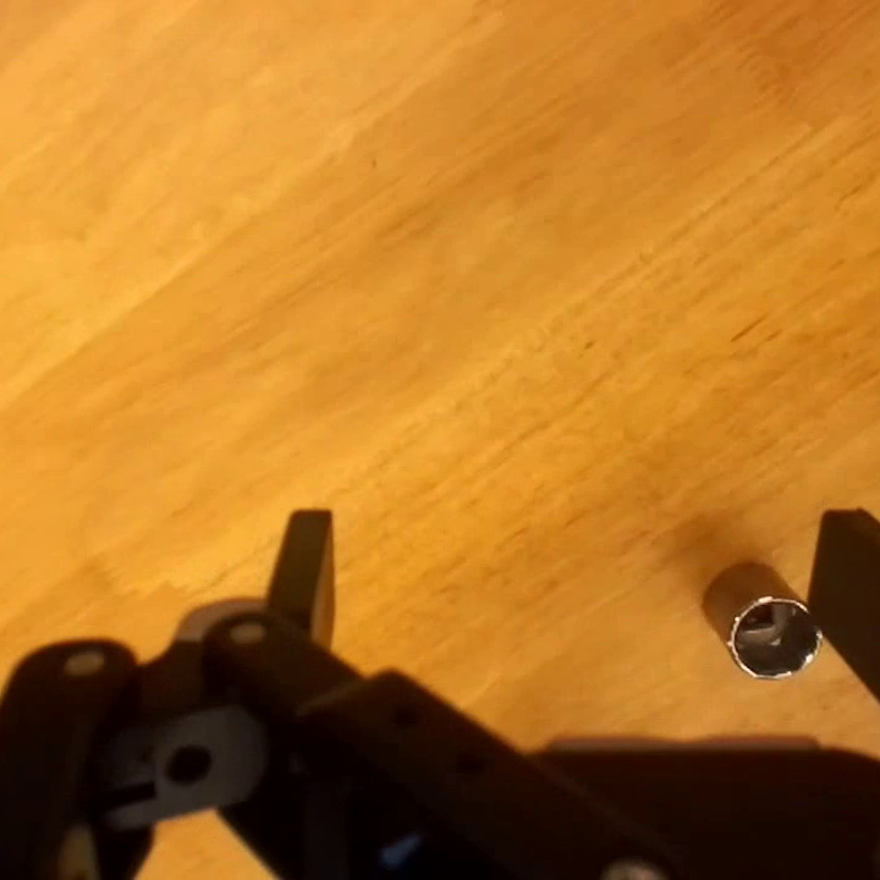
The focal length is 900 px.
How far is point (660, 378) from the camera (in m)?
0.274
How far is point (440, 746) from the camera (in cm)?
8.6
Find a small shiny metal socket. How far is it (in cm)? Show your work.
Location: (760, 622)
Endpoints: (728, 568), (794, 672)
Size in the image = sqrt((794 - 728)^2 + (672 - 568)^2) = 123 px
Actual size ≈ 3.6 cm
Distance = focal length * actual size / size in the image = 900 * 3.6 / 123 = 26.3 cm
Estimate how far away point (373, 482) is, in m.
0.288
